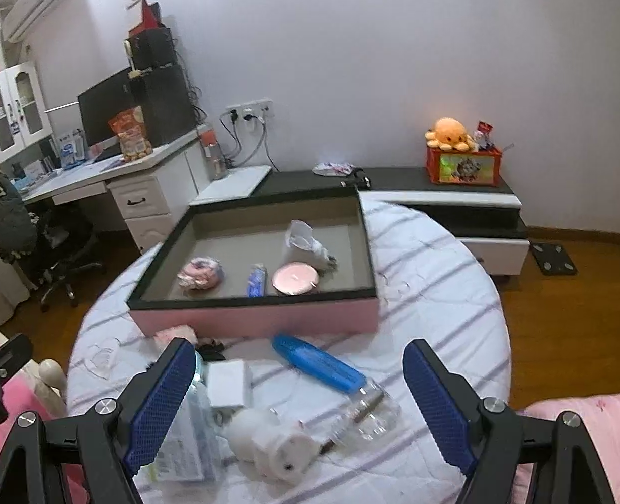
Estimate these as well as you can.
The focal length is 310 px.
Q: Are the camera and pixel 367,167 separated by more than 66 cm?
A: yes
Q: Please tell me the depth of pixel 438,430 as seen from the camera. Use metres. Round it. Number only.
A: 0.08
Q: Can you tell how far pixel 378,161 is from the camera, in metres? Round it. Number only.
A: 1.47
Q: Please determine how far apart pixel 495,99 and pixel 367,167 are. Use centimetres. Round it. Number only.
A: 76
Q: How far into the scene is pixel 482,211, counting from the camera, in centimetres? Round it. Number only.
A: 112
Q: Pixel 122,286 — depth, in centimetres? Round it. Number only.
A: 43
